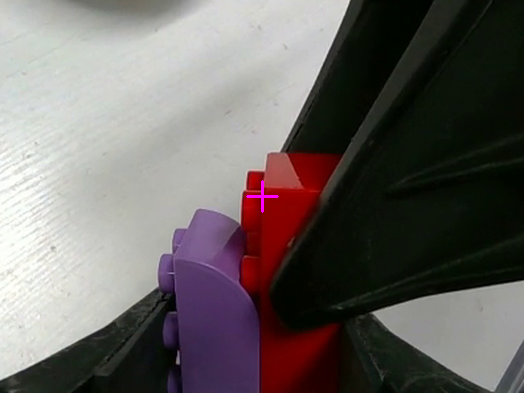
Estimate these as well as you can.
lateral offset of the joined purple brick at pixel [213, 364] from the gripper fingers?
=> left by 0.9 centimetres
